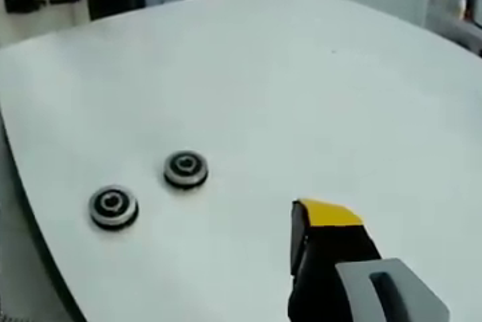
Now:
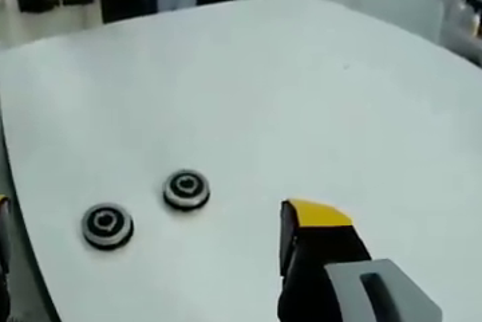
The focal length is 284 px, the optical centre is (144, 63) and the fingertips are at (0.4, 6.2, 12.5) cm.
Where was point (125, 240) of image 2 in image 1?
[131, 220]
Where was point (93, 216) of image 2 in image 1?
[99, 198]
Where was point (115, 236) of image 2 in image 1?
[122, 216]
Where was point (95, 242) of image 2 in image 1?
[103, 222]
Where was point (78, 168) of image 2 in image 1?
[80, 155]
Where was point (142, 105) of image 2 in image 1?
[137, 93]
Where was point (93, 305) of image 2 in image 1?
[104, 284]
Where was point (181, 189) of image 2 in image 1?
[181, 169]
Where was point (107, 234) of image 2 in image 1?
[114, 214]
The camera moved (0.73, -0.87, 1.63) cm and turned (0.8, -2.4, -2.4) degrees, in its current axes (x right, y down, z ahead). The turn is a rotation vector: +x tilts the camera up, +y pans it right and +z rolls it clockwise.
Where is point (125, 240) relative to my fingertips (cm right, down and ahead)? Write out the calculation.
In image 1: (131, 220)
Lens distortion: too large to triangulate
Depth by eye ≈ 20.2 cm
Right of the camera ≈ -1.6 cm
Down from the camera ≈ 14.7 cm
Offset = (right, down, depth) − fingertips = (-1.6, 14.7, 20.2) − (0.4, 6.2, 12.5) = (-2.0, 8.5, 7.7) cm
Between the fingers? no
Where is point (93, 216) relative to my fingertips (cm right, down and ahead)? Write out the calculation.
In image 1: (99, 198)
Lens distortion: too large to triangulate
Depth by eye ≈ 21.2 cm
Right of the camera ≈ -4.4 cm
Down from the camera ≈ 12.9 cm
Offset = (right, down, depth) − fingertips = (-4.4, 12.9, 21.2) − (0.4, 6.2, 12.5) = (-4.8, 6.7, 8.7) cm
Between the fingers? no
